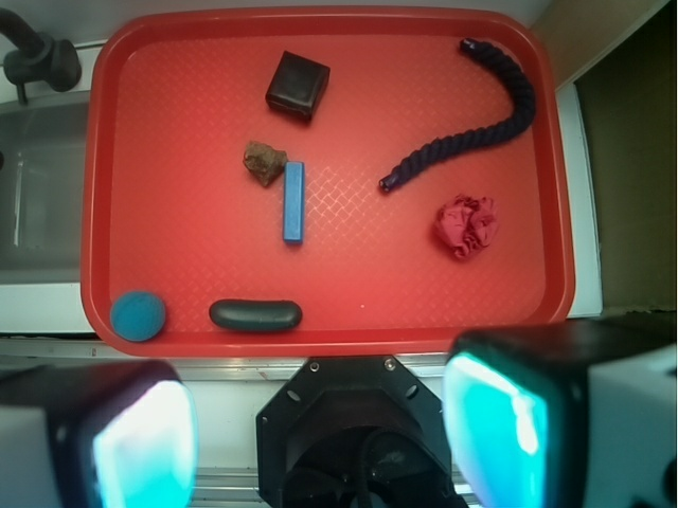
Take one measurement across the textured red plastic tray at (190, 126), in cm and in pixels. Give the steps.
Actual size ≈ 42.6 cm
Opposite edges: (85, 185), (565, 177)
Size in the image = √((565 − 85)² + (185 − 177)²) = 480 px
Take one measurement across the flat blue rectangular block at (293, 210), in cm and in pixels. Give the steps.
Actual size ≈ 6.6 cm
Opposite edges: (293, 162), (293, 242)
Size in the image = 242 − 162 = 80 px
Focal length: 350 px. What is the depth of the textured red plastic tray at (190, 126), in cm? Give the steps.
Depth = focal length × actual size / size in the image = 350 × 42.6 / 480 = 31.1 cm
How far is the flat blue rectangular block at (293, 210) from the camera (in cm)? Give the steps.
Depth = focal length × actual size / size in the image = 350 × 6.6 / 80 = 28.9 cm
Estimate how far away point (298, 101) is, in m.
0.302
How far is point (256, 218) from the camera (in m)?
0.309
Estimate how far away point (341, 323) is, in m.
0.302
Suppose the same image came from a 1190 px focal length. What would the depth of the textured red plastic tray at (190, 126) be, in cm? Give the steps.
Depth = focal length × actual size / size in the image = 1190 × 42.6 / 480 = 105.6 cm
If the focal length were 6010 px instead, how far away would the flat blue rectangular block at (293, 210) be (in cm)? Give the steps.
Depth = focal length × actual size / size in the image = 6010 × 6.6 / 80 = 495.8 cm
